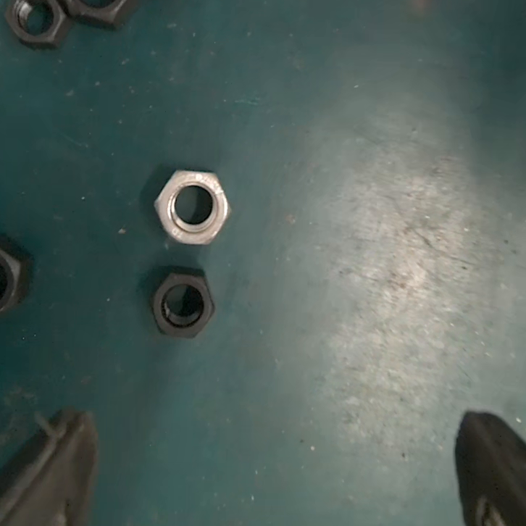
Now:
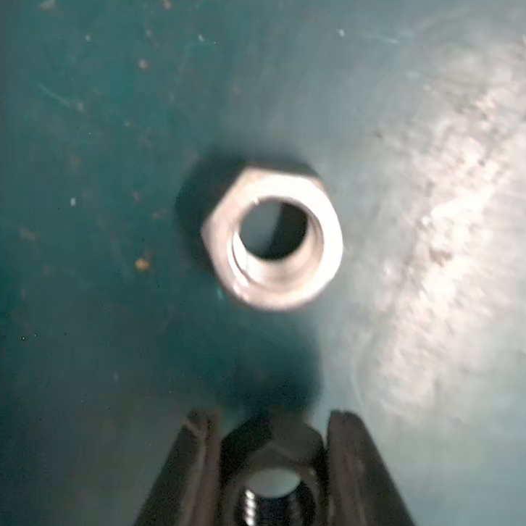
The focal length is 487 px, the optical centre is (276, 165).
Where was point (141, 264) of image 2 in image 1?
[121, 231]
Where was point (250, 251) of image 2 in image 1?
[181, 218]
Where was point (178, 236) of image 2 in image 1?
[142, 214]
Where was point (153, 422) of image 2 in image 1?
[131, 325]
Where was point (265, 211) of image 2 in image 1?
[188, 194]
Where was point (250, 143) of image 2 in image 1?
[179, 160]
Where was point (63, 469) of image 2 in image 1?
[77, 359]
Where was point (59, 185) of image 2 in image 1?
[76, 188]
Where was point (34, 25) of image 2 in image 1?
[63, 105]
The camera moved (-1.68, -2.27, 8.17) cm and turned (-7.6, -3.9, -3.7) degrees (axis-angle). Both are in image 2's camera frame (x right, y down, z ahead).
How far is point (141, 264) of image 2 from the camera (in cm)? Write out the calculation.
Same point in image 1: (121, 231)
Lens distortion: small, but non-square pixels can throw off triangulation
Estimated depth: about 9.5 cm
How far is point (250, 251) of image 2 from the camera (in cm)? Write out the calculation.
Same point in image 1: (181, 218)
Lens distortion: small, but non-square pixels can throw off triangulation
Estimated depth: about 9.6 cm
